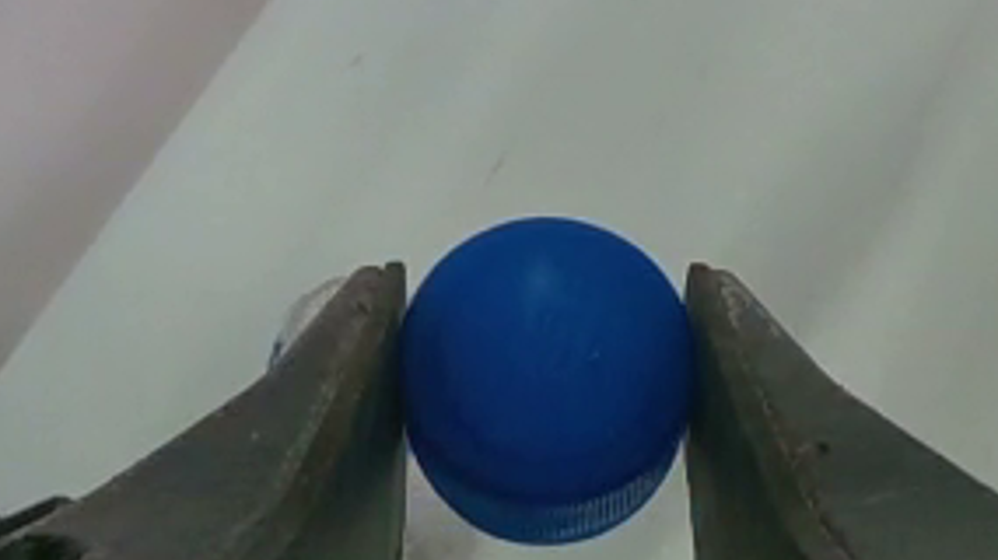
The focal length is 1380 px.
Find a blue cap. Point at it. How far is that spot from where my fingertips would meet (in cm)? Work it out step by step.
Where the fingertips would meet: pixel (551, 297), depth ≈ 14.9 cm
Blue cap: pixel (541, 376), depth ≈ 13.0 cm
Ahead = object depth − fingertip depth = 13.0 − 14.9 = -1.9 cm
Right of the fingertips ≈ -0.1 cm
Down from the fingertips ≈ 0.5 cm
Distance = √(ahead² + right² + down²) = √((-1.9)² + (-0.1)² + 0.5²) = 2.0 cm
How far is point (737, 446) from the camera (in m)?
0.107
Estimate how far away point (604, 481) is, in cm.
13.0
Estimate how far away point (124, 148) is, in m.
0.913
